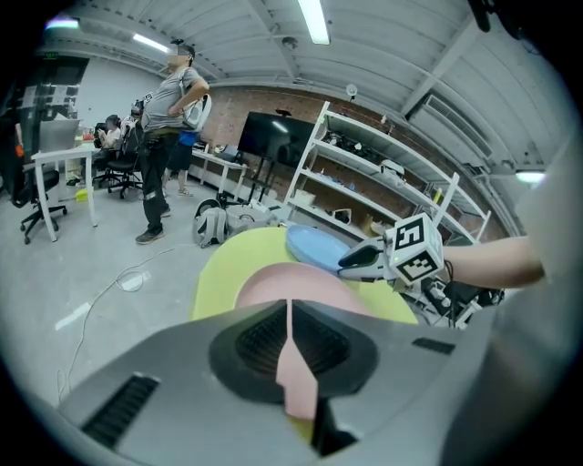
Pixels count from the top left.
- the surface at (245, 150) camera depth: 204.7 cm
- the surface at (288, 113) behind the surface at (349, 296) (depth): 147.6 cm
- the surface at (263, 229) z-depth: 42.4 cm
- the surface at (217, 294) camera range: 18.0 cm
